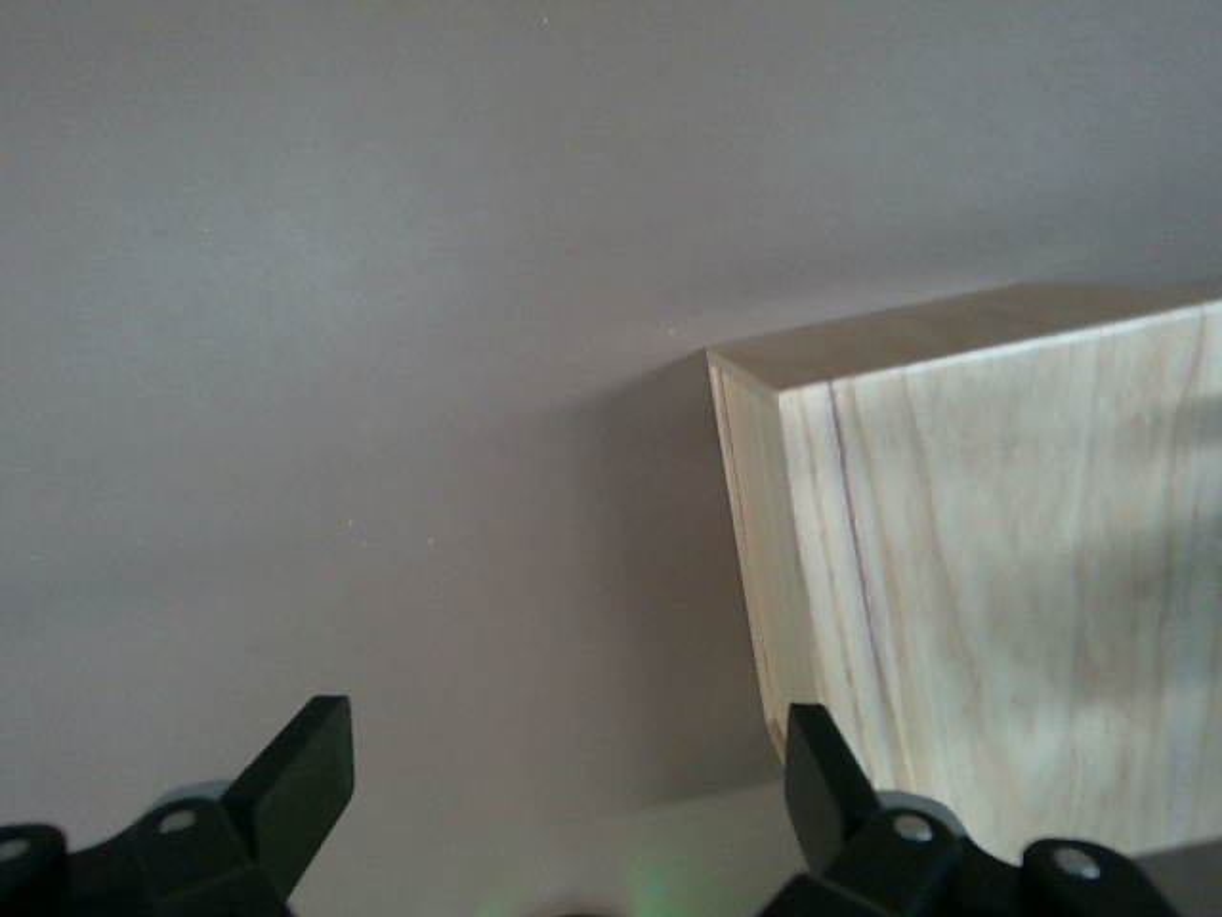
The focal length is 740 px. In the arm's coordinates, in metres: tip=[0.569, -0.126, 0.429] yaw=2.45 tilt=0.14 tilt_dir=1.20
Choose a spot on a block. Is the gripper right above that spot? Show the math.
Block: pixel (974, 482)
Spot straight below the gripper: (578, 423)
Gap right in the image: about 0.214 m
Gap up in the image: about -0.002 m
Image right, in the arm's axes = (cos(yaw), sin(yaw)) = (cos(2.45), sin(2.45)) = (-0.770, 0.638)
Image up, in the arm's axes = (-sin(yaw), cos(yaw)) = (-0.638, -0.770)
Move = gap right * image right + gap up * image up = 0.214 * (-0.770, 0.638) + (-0.002) * (-0.638, -0.770) = (-0.164, 0.138) m
New position = tip + move = (0.569, -0.126) + (-0.164, 0.138) = (0.405, 0.012) m
Distance to move = sqrt((-0.164)^2 + 0.138^2) = 0.214 m
Lined up (within 0.02 m)? 0.214 >= 0.02, so no
